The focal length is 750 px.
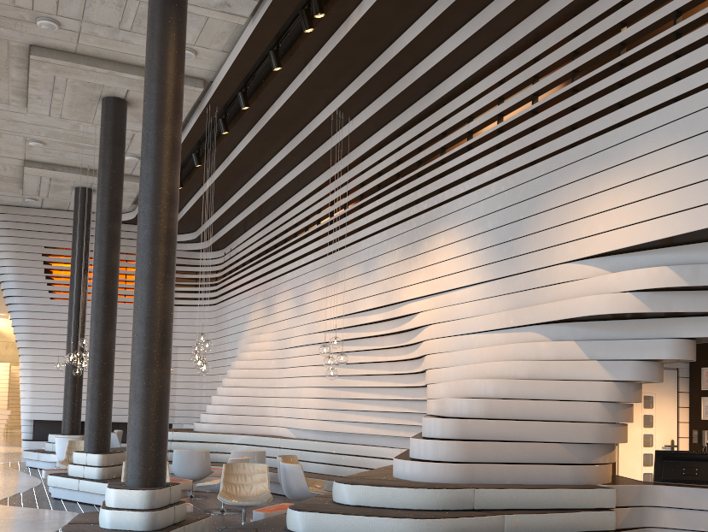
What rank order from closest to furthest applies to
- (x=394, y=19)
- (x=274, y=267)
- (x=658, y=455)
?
(x=658, y=455), (x=394, y=19), (x=274, y=267)

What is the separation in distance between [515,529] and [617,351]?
185cm

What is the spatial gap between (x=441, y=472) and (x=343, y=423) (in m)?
5.89

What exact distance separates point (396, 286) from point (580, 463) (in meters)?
4.12

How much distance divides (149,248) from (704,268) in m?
4.75

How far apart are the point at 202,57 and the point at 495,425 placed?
6.77m

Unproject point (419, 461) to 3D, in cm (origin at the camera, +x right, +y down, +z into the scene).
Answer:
(55, 163, 619)

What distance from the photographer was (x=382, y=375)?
11.3 metres

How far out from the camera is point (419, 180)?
31.8 feet

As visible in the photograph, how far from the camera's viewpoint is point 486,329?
311 inches

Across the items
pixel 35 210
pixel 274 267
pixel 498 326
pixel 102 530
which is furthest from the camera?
pixel 35 210

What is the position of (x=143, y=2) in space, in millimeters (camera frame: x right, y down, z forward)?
(-2473, -3059, 9194)

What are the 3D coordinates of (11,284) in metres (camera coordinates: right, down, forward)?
(-8.50, 0.45, 18.60)

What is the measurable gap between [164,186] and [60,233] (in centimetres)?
1301

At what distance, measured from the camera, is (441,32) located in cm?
857

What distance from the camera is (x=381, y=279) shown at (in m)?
10.4

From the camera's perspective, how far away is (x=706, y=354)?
8.88m

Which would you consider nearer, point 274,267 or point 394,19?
point 394,19

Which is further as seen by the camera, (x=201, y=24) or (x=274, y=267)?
(x=274, y=267)

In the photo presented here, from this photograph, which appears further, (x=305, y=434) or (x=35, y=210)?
(x=35, y=210)

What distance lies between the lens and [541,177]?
7434 millimetres

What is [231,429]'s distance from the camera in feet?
46.3

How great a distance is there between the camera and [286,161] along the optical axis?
1300 centimetres
